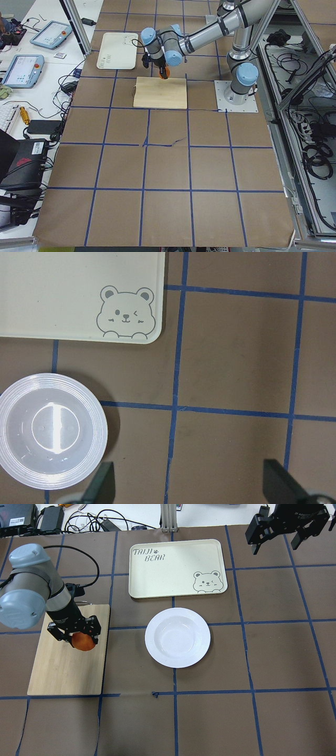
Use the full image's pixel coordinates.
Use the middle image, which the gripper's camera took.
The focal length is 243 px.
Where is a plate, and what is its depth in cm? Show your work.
Location: (51, 430)
Endpoints: (53, 374), (53, 489)
Size in pixels = 489 - 374 = 115 px
Real size: about 22.6 cm
Distance from the camera = focal length * real size / size in pixels = 243 * 22.6 / 115 = 47.8 cm
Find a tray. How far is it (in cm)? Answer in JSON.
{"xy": [63, 288], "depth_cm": 47.7}
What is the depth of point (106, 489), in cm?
12.8
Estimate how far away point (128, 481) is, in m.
0.497
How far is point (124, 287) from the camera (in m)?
0.479
